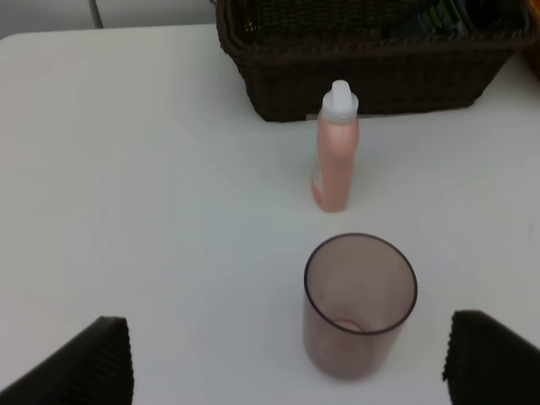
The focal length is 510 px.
If you index the photo as a matrix with rows counted from the top, does the cup sit in a later row than the pink bottle at pixel (338, 137)?

yes

If this image were displayed mirrored, would the cup show up on the left or right half?

left

